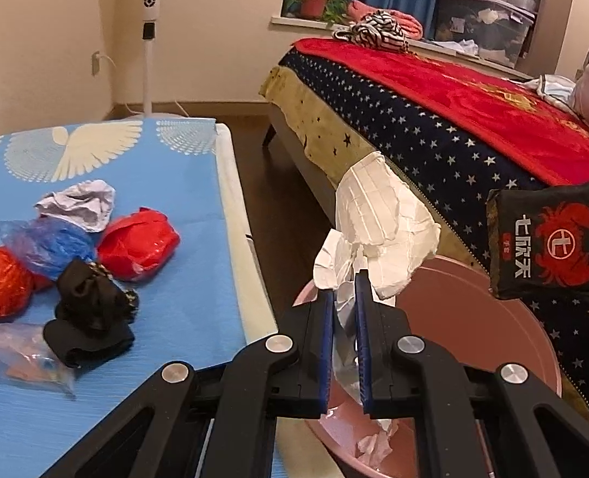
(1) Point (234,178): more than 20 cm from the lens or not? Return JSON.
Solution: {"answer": true}
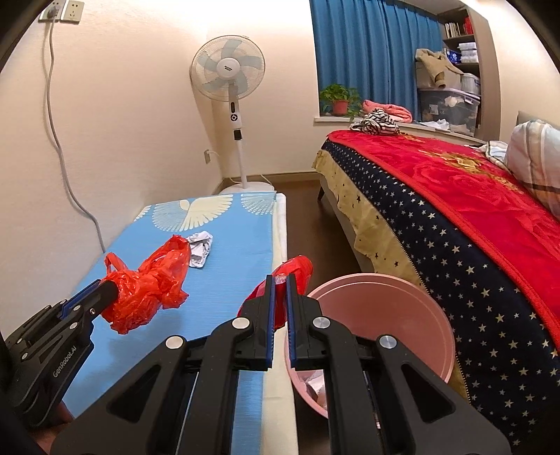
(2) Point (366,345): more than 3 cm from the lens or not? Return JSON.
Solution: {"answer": true}
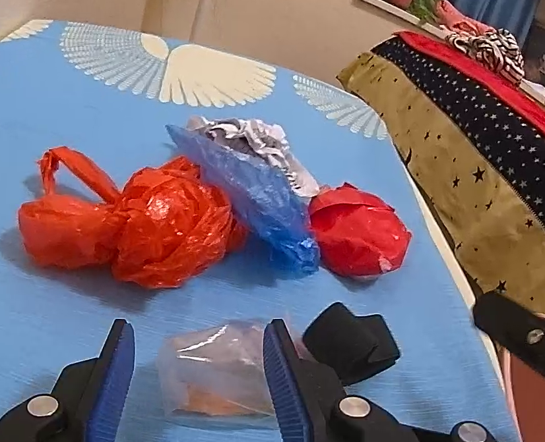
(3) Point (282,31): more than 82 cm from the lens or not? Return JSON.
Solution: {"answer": true}
